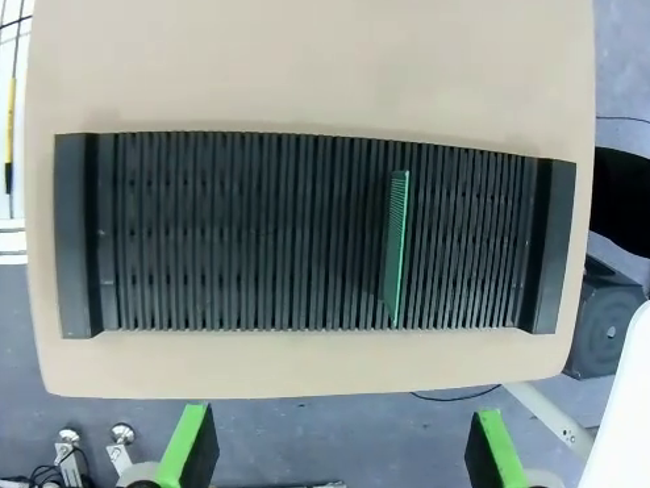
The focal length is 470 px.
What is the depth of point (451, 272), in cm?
44.7
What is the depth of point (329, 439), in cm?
151.6
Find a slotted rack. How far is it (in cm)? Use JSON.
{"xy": [308, 255], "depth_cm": 42.0}
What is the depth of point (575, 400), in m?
1.67
